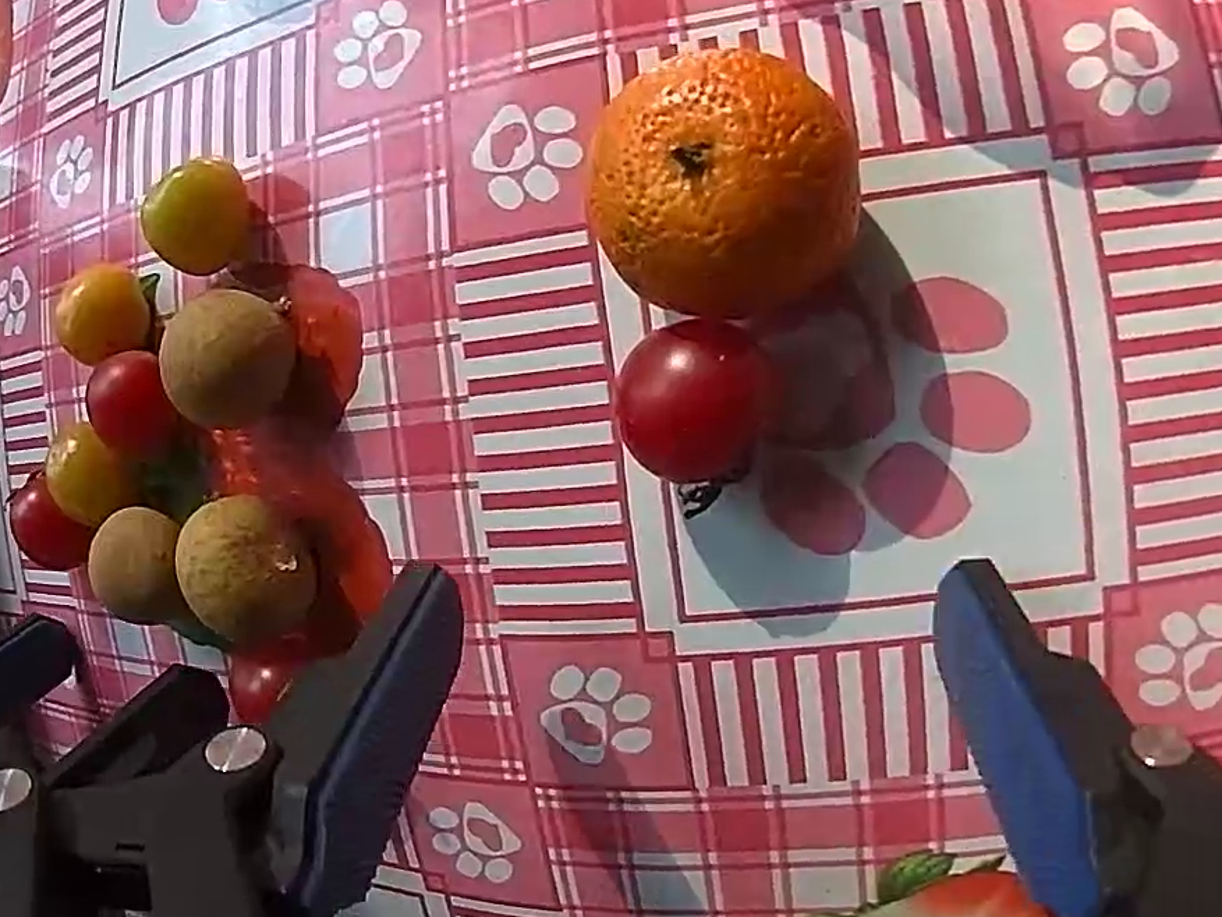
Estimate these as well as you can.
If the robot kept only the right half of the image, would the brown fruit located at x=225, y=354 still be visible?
no
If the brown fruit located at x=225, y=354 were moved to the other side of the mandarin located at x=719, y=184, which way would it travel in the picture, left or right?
right
